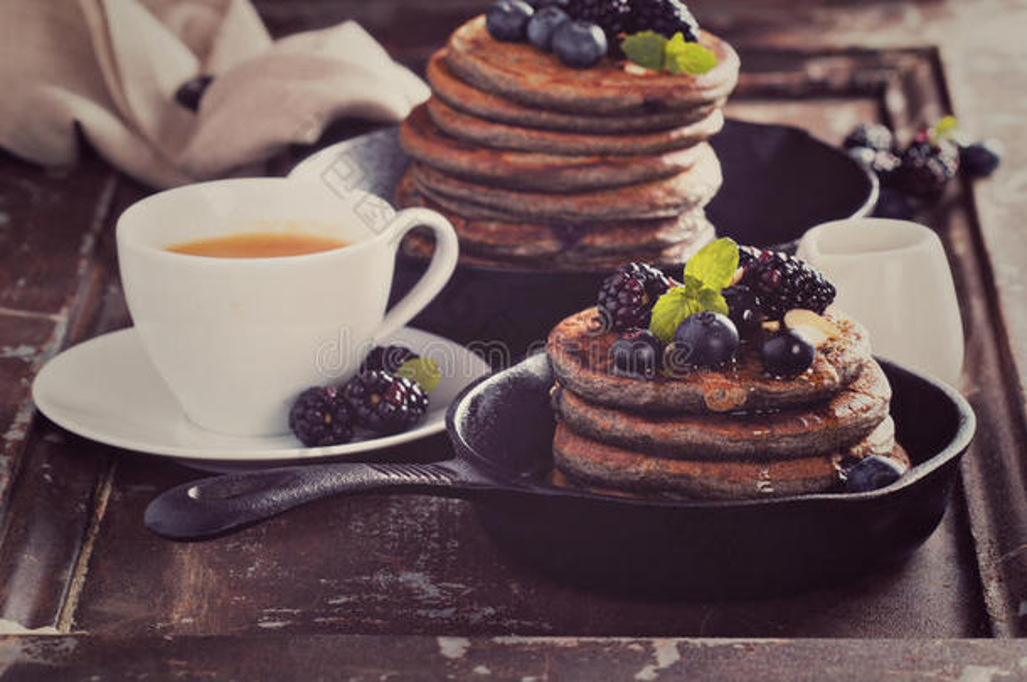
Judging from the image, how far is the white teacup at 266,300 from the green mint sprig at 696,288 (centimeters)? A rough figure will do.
15cm
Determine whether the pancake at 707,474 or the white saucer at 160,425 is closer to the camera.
The pancake sits closer.
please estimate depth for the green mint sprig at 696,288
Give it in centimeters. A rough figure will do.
I'd say 65cm.
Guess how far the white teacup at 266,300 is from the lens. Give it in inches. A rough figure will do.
28in, roughly.
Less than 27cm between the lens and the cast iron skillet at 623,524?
No.
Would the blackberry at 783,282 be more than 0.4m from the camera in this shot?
Yes.
